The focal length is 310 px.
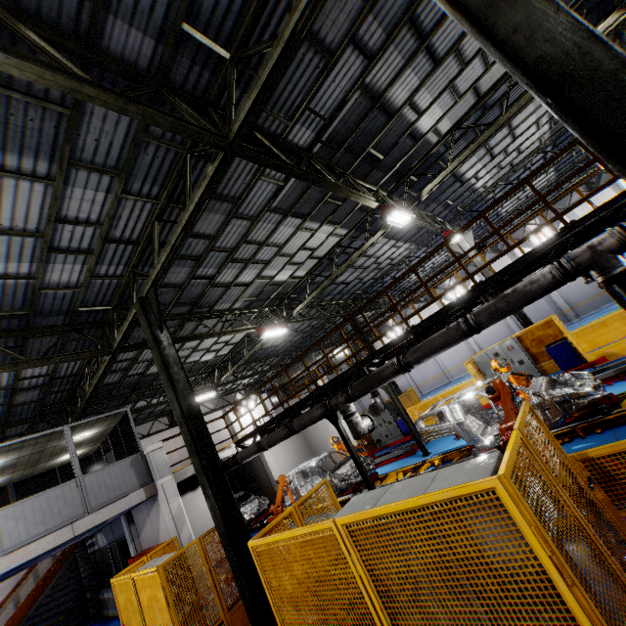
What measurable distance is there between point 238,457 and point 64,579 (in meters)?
13.4

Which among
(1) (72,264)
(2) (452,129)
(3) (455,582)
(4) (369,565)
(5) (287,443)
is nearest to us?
(3) (455,582)

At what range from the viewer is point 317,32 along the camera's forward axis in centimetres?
570

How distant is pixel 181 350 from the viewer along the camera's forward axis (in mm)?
15000

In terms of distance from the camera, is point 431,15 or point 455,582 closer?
point 455,582

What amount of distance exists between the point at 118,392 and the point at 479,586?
57.4 ft

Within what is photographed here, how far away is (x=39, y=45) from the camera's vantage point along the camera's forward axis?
3771 mm

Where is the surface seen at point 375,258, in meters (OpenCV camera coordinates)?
(3.42, -2.99, 17.23)

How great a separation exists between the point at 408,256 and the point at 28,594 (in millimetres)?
26574

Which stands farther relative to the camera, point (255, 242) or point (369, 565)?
point (255, 242)

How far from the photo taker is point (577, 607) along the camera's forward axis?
7.38ft

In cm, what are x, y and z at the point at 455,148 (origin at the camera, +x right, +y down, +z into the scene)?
(518, -600, 1140)

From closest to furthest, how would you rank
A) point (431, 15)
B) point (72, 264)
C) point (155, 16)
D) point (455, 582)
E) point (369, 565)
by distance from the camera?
point (455, 582) → point (369, 565) → point (155, 16) → point (431, 15) → point (72, 264)

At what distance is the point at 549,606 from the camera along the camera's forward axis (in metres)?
2.38

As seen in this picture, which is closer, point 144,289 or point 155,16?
point 155,16

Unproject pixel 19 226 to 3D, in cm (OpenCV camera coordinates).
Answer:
(-573, -169, 610)

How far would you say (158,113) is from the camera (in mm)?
4570

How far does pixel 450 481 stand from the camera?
3.05m

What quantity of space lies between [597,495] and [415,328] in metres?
5.14

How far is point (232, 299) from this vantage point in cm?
1317

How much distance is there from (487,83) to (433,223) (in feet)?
18.4

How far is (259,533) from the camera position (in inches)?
193

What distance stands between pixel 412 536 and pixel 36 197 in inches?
313
